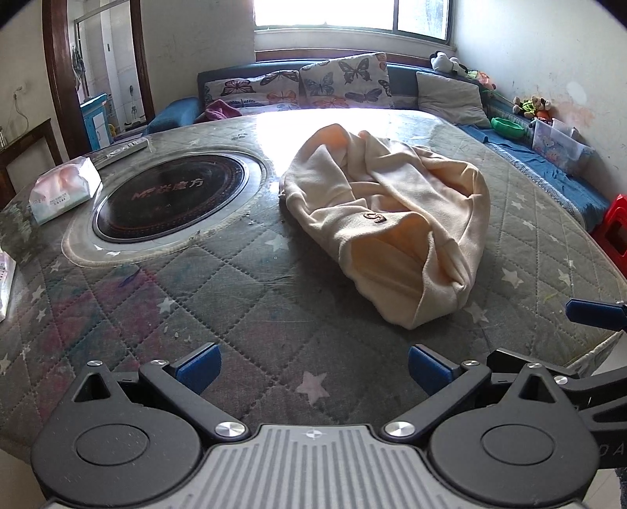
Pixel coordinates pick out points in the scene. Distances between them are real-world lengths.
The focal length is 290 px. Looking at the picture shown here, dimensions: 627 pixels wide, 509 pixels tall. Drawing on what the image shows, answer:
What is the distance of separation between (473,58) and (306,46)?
1654 mm

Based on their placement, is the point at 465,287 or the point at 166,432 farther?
the point at 465,287

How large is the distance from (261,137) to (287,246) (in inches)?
12.68

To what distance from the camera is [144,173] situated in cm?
41.0

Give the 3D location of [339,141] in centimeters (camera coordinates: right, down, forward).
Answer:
(3.1, -17.0, 33.9)

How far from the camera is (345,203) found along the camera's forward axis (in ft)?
0.925

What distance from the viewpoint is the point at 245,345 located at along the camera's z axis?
0.195 meters

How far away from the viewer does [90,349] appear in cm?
18.2

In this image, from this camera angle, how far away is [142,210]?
1.072 ft

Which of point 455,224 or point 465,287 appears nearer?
point 465,287

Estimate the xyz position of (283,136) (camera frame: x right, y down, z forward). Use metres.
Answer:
(-0.058, -0.253, 0.485)

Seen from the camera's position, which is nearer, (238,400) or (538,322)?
(238,400)

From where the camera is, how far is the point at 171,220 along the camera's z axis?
306 mm

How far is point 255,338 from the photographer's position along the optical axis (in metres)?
0.200

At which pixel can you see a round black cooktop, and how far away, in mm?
(173, 198), 344 mm

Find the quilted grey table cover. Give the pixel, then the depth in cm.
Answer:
[243, 313], 21.5 cm

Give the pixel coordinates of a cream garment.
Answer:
(386, 212)

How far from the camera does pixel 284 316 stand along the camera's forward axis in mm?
214

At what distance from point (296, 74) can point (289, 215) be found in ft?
5.823

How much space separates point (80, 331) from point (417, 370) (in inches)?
10.46
